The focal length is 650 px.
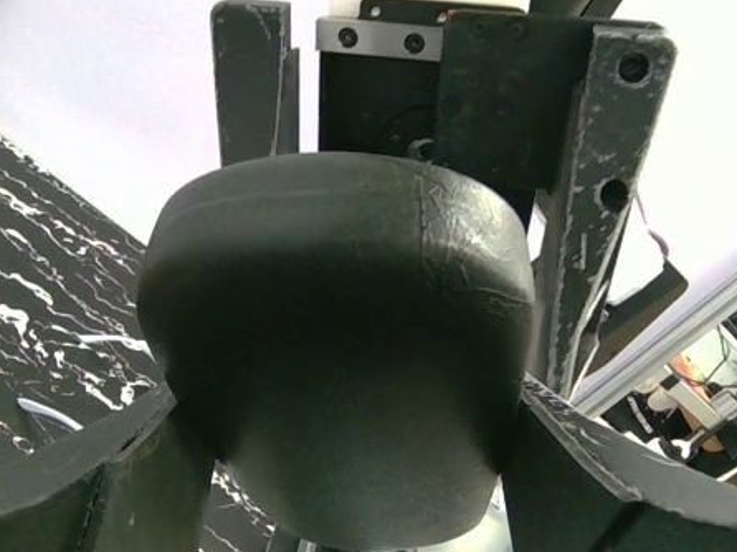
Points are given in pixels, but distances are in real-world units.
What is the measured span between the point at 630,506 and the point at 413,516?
60 mm

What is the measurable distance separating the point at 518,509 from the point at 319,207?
0.07m

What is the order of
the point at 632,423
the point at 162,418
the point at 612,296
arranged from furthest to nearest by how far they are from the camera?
the point at 632,423
the point at 612,296
the point at 162,418

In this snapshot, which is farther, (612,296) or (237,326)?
(612,296)

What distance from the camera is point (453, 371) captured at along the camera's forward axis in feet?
0.32

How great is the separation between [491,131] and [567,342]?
0.07m

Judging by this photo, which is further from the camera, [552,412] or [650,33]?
[650,33]

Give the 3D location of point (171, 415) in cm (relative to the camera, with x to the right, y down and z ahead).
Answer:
(-3.3, 2.4, 10.8)

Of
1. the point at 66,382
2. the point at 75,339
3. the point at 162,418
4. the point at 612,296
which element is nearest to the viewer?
the point at 162,418

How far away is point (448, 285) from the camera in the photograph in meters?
0.09

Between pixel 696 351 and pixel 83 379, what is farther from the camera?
pixel 696 351

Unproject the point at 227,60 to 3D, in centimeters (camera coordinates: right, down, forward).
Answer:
(-4.0, -6.1, 18.4)

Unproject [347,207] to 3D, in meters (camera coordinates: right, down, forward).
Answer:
(-0.003, -0.009, 0.088)

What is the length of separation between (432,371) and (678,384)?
1109mm

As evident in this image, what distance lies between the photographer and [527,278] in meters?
0.10

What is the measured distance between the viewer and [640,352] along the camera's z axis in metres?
0.95

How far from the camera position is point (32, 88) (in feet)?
2.94

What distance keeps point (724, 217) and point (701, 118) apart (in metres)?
0.14

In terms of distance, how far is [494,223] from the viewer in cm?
9.3

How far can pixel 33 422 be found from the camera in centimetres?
57.8

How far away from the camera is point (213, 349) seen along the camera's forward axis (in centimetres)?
9.7

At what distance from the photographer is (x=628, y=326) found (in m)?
0.50

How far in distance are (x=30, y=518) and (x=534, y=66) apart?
167 mm
